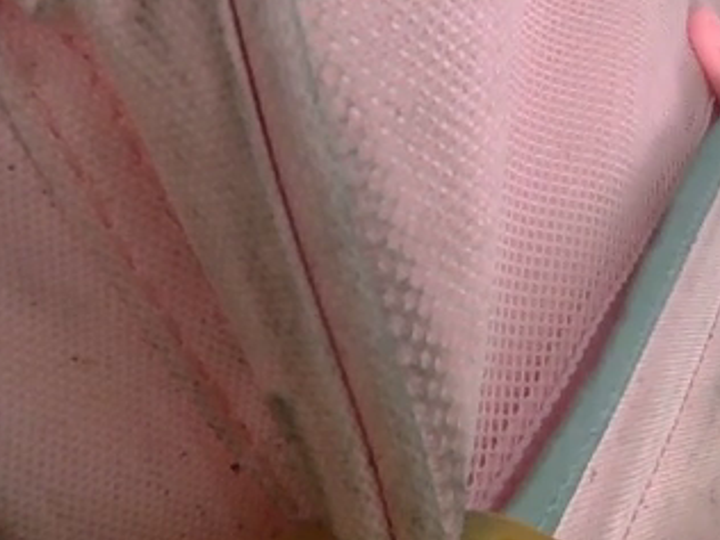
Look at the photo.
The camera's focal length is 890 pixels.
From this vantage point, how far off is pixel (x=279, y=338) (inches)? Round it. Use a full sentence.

Pixel (x=279, y=338) is at a depth of 3 inches.

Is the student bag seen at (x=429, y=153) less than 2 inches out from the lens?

no

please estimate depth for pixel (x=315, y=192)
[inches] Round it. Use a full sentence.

Relative to the camera, pixel (x=315, y=192) sits at a depth of 3 inches.

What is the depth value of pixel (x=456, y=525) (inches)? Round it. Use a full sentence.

Pixel (x=456, y=525) has a depth from the camera of 3 inches.

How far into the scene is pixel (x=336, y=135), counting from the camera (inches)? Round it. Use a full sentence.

The picture puts pixel (x=336, y=135) at a depth of 3 inches.

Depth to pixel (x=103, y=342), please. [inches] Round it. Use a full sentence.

The estimated depth of pixel (x=103, y=342) from the camera is 4 inches.

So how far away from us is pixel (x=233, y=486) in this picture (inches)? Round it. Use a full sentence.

Along the camera's viewing axis, pixel (x=233, y=486) is 4 inches out.

